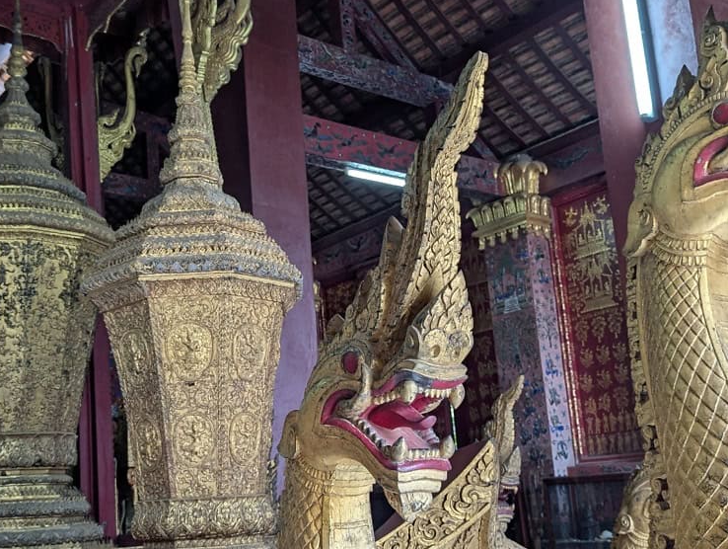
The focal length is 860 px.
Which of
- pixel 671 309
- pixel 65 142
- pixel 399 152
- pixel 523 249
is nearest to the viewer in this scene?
pixel 671 309

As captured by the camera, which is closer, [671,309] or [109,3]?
[671,309]

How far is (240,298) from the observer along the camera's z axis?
2.26 m

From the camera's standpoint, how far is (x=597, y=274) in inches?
283

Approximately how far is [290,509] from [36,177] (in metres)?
1.96

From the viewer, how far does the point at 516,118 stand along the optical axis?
7338 millimetres

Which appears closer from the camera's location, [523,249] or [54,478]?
[54,478]

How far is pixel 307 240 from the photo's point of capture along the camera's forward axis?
4402mm

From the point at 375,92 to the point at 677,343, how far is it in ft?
15.2

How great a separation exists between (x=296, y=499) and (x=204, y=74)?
2015 mm

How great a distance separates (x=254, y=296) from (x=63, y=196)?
1.02m

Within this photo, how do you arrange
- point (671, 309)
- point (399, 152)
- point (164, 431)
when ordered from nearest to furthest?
point (671, 309) → point (164, 431) → point (399, 152)

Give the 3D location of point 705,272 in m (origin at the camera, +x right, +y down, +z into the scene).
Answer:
(0.62, 0.00, 1.64)

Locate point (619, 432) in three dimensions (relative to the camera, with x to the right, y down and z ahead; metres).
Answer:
(1.97, 1.23, 6.82)

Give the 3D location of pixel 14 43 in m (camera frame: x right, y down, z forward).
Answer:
(-1.30, -0.86, 3.15)

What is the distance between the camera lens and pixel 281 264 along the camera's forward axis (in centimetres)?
235

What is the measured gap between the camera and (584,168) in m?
7.12

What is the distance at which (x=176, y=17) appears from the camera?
3.02 meters

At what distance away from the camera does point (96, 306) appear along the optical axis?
2.52 meters

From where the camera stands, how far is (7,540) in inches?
95.0

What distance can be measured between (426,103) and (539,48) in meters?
1.01

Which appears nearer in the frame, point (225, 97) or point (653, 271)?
point (653, 271)

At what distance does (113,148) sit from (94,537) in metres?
1.71
